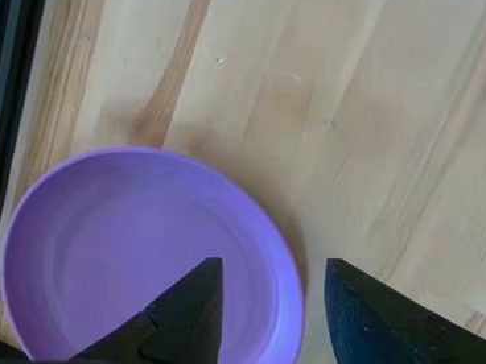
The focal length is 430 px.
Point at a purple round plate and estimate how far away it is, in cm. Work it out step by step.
Location: (139, 280)
Edges: (12, 217), (301, 338)
Span in pixels = √((301 − 12)² + (338 − 217)²) = 313 px
Actual span ≈ 19.2 cm
Depth = focal length × actual span ÷ span in pixels = 430 × 19.2 ÷ 313 = 26.4 cm
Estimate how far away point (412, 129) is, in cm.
23.5
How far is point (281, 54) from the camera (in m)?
0.24
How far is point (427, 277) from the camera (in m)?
0.25
